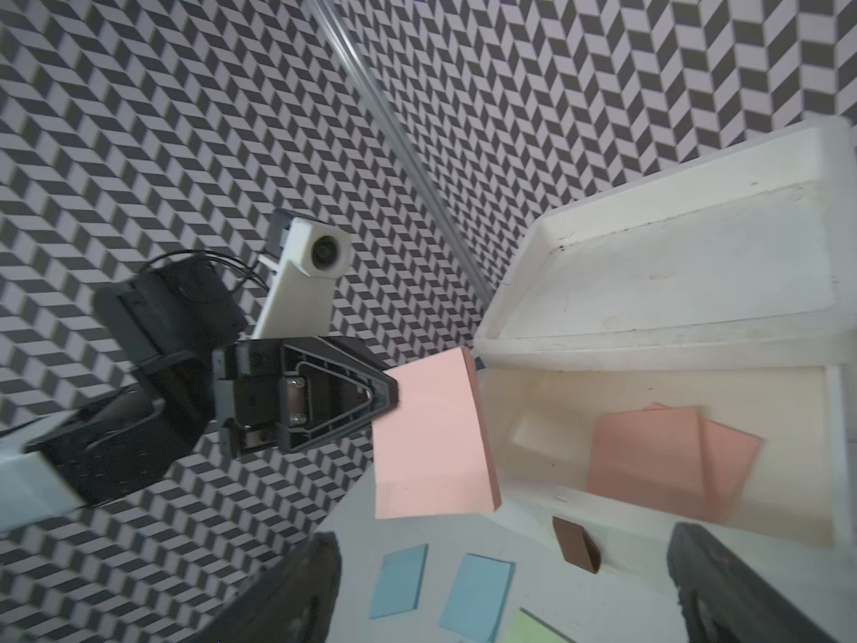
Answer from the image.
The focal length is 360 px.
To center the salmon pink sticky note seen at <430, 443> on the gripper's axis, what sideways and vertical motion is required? 2.8 centimetres to the left / 4.5 centimetres down
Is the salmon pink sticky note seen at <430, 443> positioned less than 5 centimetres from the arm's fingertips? no
